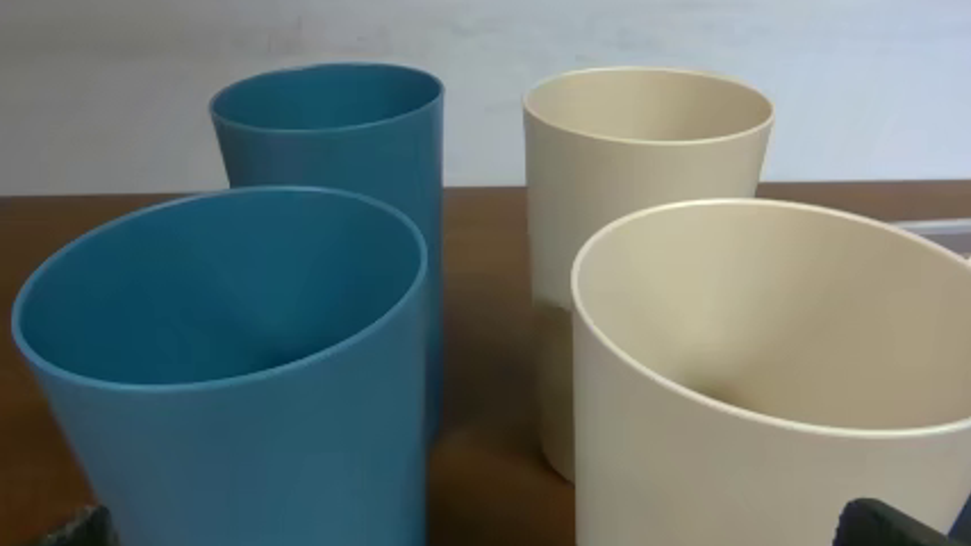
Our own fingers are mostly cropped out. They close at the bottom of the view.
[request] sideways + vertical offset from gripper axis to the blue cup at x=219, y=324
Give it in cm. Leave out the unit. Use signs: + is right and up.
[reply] [-7.5, -3.1]
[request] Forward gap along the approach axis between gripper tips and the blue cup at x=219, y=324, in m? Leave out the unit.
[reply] 0.111
